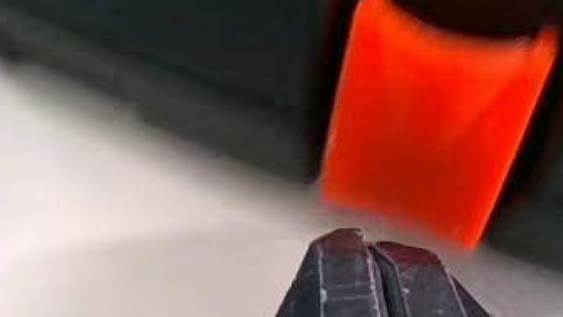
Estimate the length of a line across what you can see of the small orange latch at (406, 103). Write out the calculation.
Physical size ≈ 2.7 cm
Opposite edges: (340, 82), (520, 141)
Apparent size = sqrt((520 - 340)^2 + (141 - 82)^2) = 189 px
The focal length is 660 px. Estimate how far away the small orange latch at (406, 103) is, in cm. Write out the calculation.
Distance from the camera = focal length * physical size / apparent size = 660 * 2.7 / 189 = 9.4 cm
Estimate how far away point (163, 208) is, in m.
0.133
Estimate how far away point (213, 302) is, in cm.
12.3
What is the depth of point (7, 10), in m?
0.122
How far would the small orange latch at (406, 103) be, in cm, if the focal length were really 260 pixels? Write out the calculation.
Distance from the camera = focal length * physical size / apparent size = 260 * 2.7 / 189 = 3.7 cm
